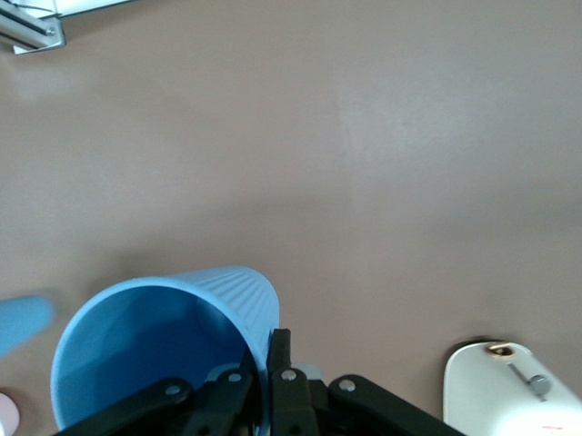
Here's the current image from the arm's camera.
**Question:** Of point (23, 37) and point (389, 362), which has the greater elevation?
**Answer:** point (23, 37)

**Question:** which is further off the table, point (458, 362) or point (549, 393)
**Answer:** point (549, 393)

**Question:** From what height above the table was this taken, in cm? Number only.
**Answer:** 54.9

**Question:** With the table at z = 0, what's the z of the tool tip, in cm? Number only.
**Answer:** 39.8

